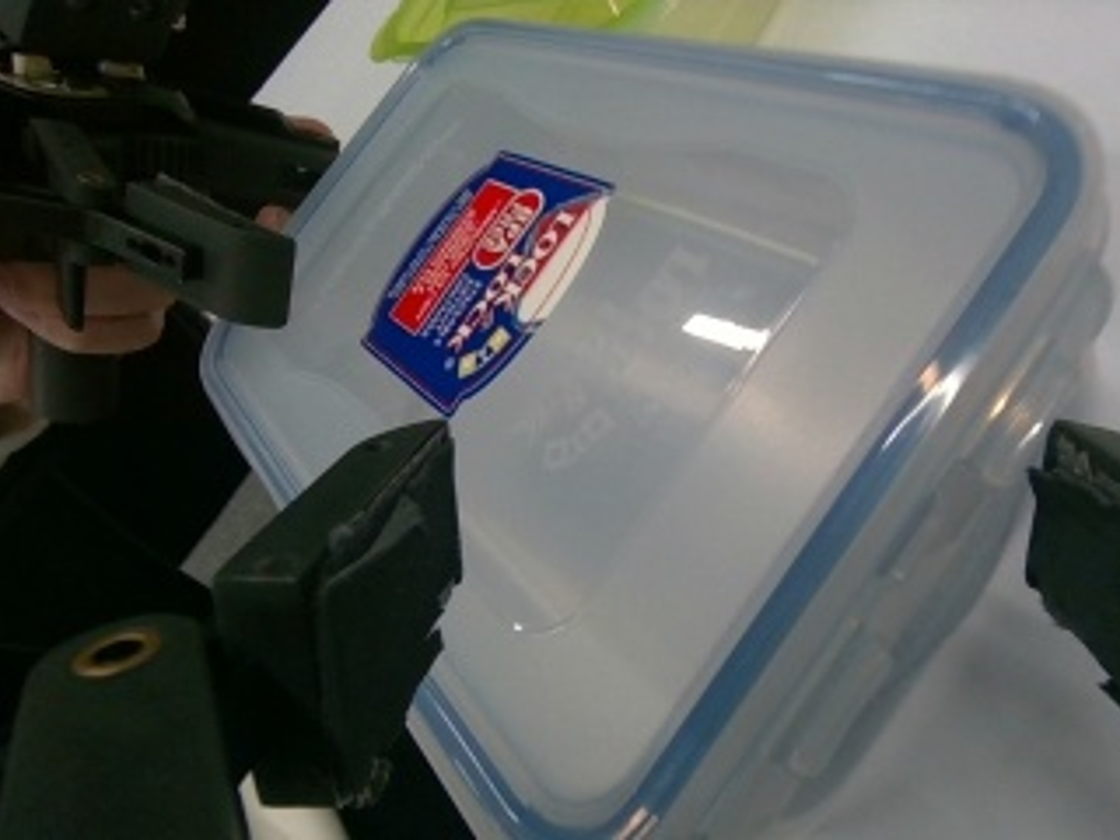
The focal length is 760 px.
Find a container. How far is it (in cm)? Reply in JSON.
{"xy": [719, 264], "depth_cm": 11.7}
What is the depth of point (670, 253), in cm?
12.4
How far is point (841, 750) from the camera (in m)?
0.146
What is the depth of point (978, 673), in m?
0.140
